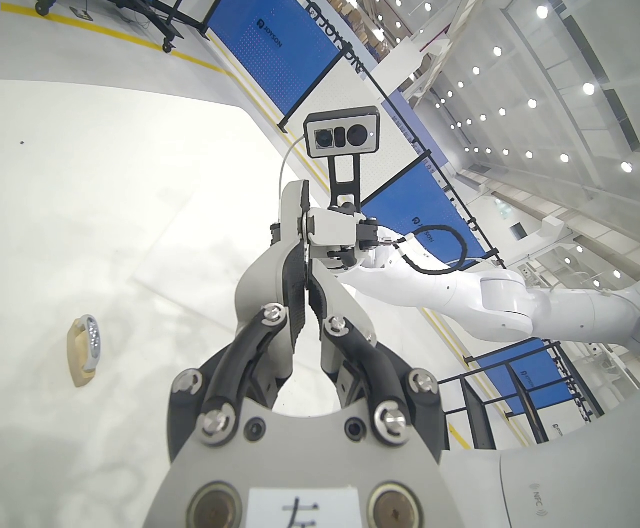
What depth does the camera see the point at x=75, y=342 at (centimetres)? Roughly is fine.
16cm.
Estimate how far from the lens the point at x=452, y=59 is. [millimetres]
About 5239mm from the camera.
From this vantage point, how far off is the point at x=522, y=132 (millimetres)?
The camera is 4974mm from the point at x=522, y=132.
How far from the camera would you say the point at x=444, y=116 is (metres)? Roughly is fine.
Around 5.87m.
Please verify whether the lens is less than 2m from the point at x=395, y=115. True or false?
false
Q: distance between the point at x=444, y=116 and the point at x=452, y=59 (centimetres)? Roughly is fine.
It's about 121cm.
